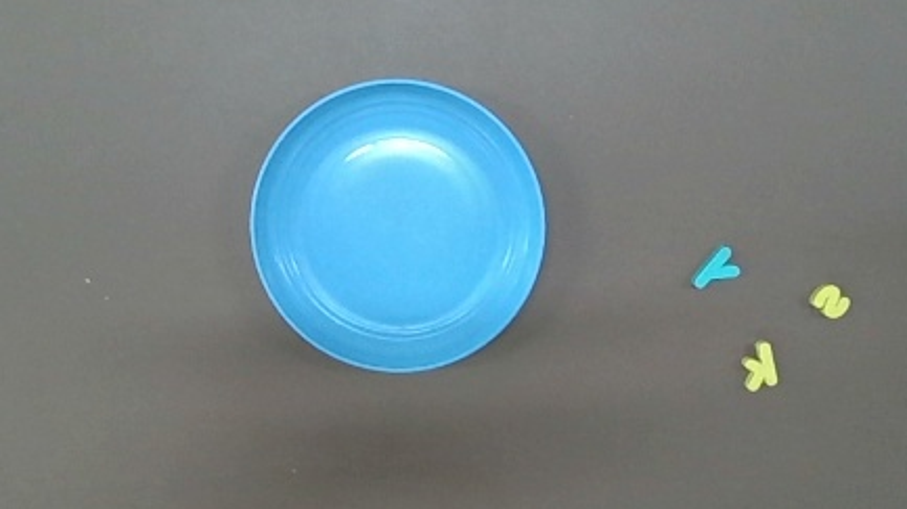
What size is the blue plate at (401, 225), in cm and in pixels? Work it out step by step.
Real span ≈ 19.8 cm
Opposite edges: (250, 226), (545, 226)
Span in the image = 545 - 250 = 295 px
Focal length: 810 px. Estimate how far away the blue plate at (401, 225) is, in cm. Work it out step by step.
Depth = focal length · real span / span in the image = 810 · 19.8 / 295 = 54.4 cm
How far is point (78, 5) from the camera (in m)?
0.544
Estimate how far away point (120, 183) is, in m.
0.565
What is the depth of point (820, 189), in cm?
56.4
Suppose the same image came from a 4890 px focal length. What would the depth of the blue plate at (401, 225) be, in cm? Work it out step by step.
Depth = focal length · real span / span in the image = 4890 · 19.8 / 295 = 328.2 cm
